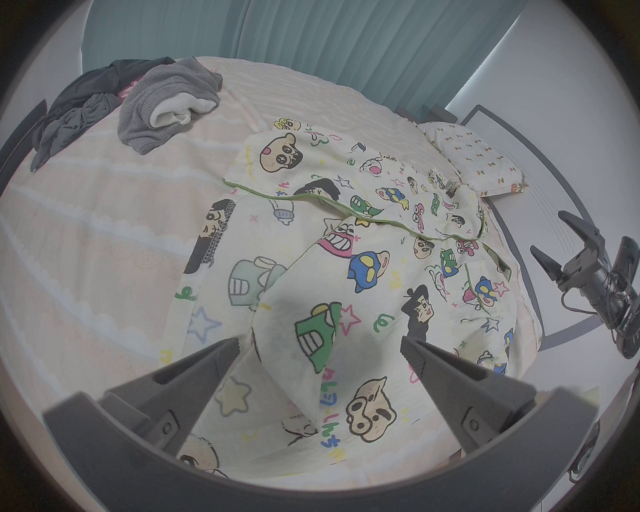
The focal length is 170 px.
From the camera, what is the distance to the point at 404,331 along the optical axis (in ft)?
0.438

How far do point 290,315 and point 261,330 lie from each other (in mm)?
21

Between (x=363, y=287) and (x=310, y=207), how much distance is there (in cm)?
8.9

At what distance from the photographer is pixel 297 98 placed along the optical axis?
36.6cm

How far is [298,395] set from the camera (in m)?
0.089

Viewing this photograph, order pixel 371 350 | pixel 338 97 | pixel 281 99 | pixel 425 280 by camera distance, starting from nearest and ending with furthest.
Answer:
pixel 371 350, pixel 425 280, pixel 281 99, pixel 338 97

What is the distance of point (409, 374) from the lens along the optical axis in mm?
119

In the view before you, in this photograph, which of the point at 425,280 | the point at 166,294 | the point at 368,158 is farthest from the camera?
the point at 368,158

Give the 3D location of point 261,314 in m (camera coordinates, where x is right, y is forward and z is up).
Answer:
(-0.036, 0.104, -0.038)

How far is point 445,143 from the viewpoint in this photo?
2.314 ft

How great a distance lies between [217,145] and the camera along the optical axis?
17.8cm

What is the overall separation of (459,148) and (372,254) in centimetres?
102.2

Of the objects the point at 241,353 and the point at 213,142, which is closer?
the point at 241,353

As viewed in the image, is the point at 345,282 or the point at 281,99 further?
the point at 281,99

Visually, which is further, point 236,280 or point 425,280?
point 425,280

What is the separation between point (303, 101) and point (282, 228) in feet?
1.451

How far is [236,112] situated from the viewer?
0.752ft

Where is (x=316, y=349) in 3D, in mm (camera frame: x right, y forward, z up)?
(-1, 97, -57)

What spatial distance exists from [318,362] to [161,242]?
5.75 inches

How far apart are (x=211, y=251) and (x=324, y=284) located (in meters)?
0.089

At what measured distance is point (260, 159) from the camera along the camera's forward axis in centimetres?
16.2

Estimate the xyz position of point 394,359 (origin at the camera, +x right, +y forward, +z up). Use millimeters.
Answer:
(62, 121, -85)

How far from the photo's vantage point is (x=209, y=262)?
0.114 m
